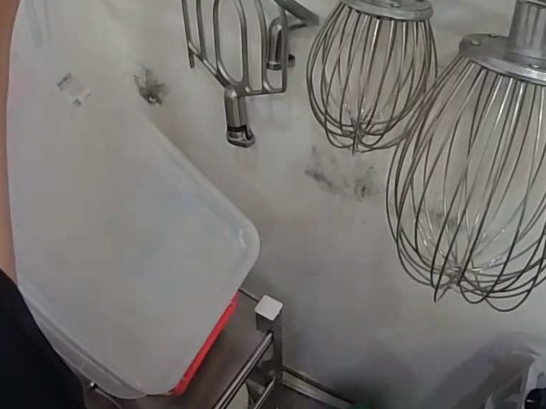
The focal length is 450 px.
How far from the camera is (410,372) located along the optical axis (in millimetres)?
1060

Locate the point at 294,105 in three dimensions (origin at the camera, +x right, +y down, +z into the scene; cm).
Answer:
(3.2, -14.8, 65.8)

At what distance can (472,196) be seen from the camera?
1.598ft

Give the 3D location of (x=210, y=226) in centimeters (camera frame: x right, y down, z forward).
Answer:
(-7.4, 2.7, 52.5)

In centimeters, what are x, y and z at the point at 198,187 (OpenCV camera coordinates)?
(-8.7, -1.7, 51.7)

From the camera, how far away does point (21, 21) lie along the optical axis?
713 mm

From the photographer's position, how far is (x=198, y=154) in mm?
890

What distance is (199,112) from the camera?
0.81 metres

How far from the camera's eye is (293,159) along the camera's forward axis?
29.11 inches

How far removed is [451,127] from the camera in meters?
0.44

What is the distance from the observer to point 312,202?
31.14 inches

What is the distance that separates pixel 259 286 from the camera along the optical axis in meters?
1.15
